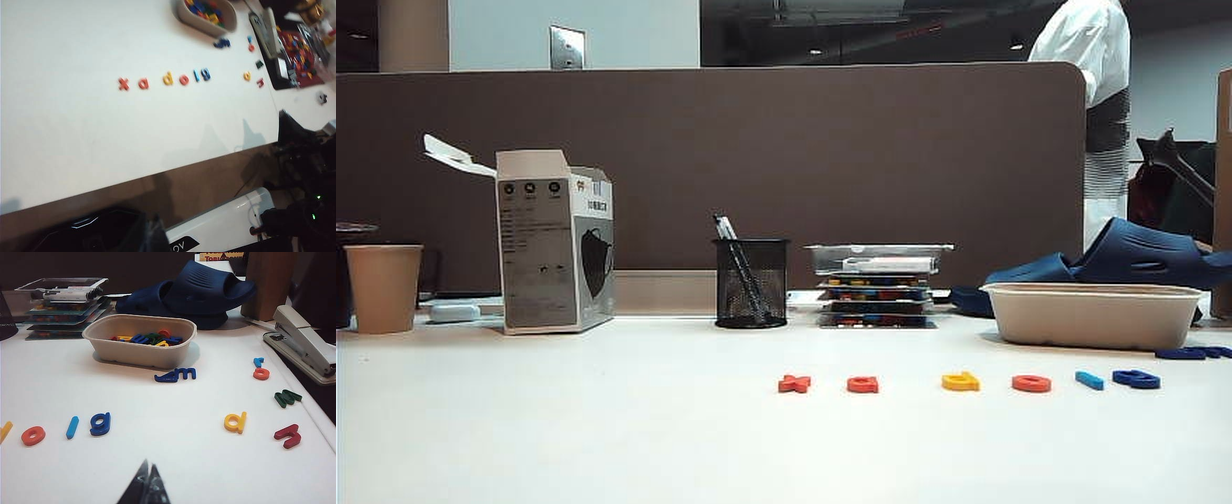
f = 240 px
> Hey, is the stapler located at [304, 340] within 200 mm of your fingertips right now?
No.
